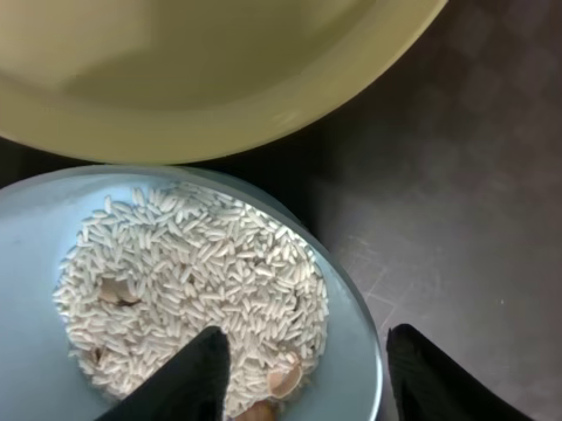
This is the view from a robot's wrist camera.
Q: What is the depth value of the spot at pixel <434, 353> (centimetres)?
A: Roughly 6.9 cm from the viewpoint.
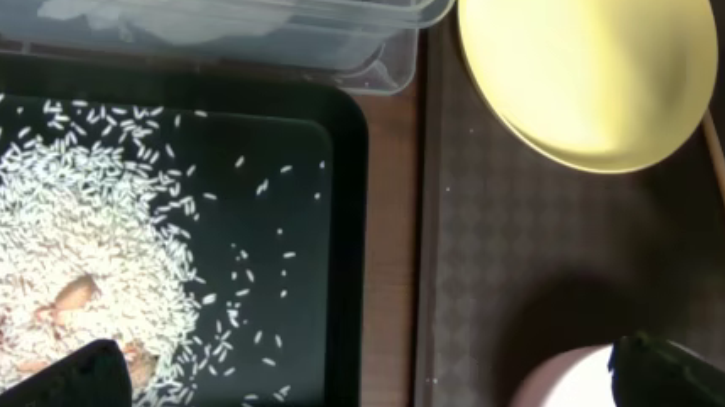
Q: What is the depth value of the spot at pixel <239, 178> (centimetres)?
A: Roughly 29.5 cm from the viewpoint.
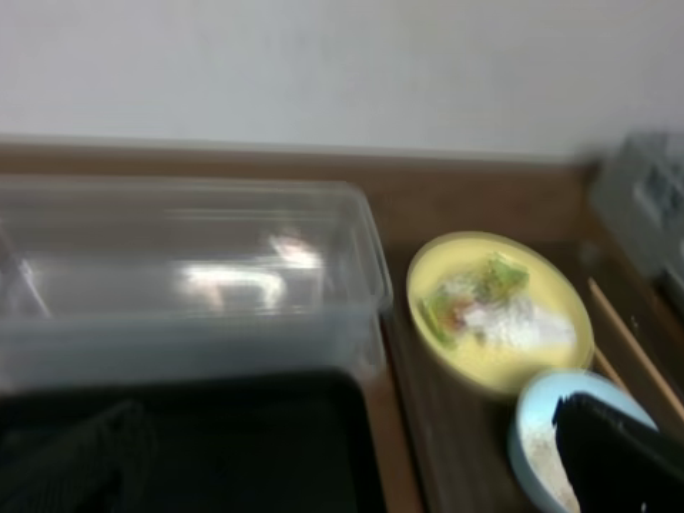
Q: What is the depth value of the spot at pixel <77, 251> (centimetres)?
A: Roughly 42.1 cm from the viewpoint.
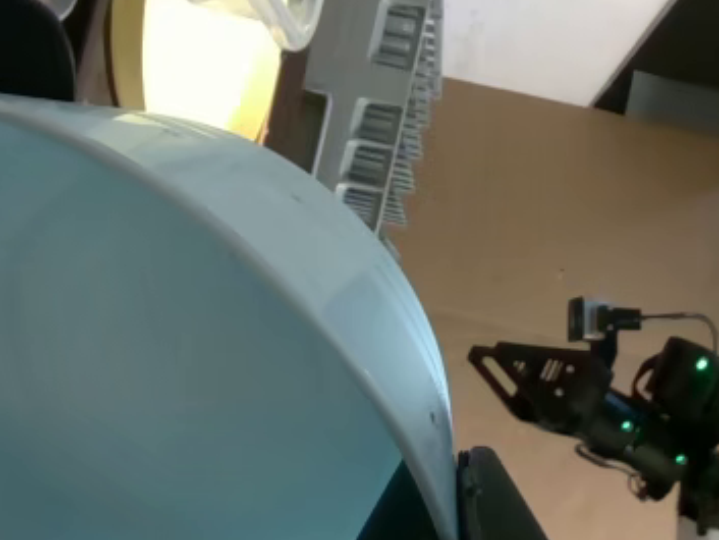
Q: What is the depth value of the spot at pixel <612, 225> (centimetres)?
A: Roughly 108.8 cm from the viewpoint.
